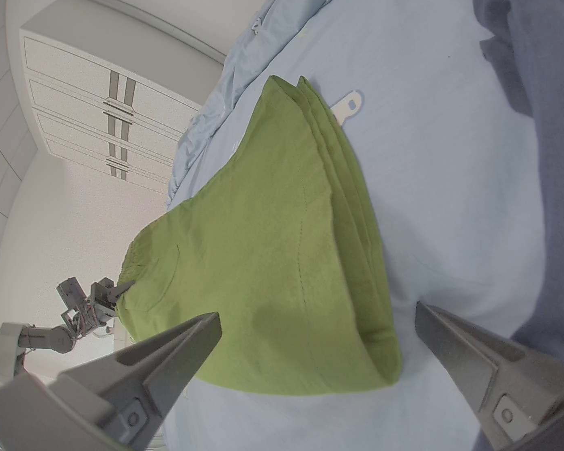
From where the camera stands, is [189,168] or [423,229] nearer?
[423,229]

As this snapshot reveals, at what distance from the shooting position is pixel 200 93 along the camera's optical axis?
3.829ft

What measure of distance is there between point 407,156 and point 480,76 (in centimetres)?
5.9

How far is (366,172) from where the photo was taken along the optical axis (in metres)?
0.108

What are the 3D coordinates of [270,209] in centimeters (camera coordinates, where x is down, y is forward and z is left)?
(-1.2, 15.9, 0.9)

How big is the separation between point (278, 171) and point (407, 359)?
0.148 meters

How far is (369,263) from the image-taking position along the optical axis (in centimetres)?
8.9

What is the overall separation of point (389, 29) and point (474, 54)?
8.9 centimetres

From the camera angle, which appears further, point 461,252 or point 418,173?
point 418,173

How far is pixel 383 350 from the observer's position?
0.239 feet

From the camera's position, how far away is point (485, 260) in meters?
0.053

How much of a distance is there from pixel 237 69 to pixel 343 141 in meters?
0.487

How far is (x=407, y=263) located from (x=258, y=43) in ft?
1.750

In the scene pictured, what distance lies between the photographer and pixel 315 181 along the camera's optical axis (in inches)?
4.91

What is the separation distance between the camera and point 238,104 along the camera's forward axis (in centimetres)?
47.2

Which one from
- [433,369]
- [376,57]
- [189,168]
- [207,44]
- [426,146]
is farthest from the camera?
[207,44]

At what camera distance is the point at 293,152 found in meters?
0.154

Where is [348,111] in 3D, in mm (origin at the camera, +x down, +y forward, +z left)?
(-83, 134, -46)

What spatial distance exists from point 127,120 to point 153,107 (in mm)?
304

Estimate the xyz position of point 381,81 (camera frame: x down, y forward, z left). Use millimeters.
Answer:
(-98, 114, -65)

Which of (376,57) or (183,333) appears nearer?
(183,333)

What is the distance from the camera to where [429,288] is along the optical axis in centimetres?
6.8

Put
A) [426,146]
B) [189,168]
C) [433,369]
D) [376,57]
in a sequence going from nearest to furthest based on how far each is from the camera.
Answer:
[433,369], [426,146], [376,57], [189,168]
